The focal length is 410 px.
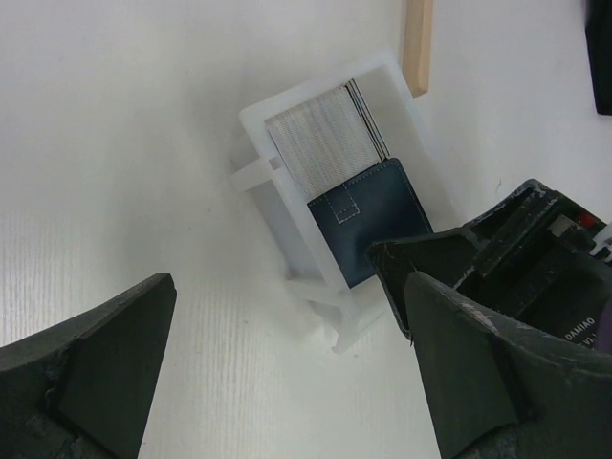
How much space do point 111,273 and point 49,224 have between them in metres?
0.048

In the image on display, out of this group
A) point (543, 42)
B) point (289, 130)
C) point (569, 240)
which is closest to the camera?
point (569, 240)

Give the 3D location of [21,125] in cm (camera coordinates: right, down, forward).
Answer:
(-17.5, -6.4, 24.6)

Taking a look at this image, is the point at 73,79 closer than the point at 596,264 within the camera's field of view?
No

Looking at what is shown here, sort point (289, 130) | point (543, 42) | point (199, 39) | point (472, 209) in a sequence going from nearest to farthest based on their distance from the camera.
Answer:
point (289, 130)
point (199, 39)
point (472, 209)
point (543, 42)

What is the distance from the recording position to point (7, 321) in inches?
9.40

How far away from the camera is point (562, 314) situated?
0.182 meters

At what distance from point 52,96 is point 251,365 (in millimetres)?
227

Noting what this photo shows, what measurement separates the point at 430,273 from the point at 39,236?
0.773ft

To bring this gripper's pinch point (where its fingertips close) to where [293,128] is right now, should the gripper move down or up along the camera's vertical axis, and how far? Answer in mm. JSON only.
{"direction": "up", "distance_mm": 78}

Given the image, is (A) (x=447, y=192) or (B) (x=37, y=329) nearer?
(B) (x=37, y=329)

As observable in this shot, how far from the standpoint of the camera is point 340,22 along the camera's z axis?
1.159ft

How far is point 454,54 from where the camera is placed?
16.20 inches

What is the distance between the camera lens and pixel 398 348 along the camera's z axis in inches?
14.37

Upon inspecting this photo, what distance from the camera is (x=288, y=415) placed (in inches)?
12.44

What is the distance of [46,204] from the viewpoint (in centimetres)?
25.1

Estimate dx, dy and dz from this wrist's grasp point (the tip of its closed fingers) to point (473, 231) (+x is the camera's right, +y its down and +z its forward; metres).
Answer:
(0.089, -0.018, 0.057)

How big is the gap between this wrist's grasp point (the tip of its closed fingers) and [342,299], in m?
0.110

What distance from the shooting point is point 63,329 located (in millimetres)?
91

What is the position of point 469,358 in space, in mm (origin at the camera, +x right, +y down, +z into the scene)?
(38, 30, 95)

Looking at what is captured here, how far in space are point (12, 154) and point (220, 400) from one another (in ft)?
0.691

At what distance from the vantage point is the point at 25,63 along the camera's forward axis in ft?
0.816

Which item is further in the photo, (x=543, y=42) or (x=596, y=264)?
(x=543, y=42)

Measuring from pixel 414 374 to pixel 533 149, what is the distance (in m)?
0.279

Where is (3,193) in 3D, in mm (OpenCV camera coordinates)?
(-182, -22, 241)

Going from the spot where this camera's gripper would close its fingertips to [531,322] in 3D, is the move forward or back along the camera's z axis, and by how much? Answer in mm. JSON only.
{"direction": "forward", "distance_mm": 39}

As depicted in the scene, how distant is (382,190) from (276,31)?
0.502 ft
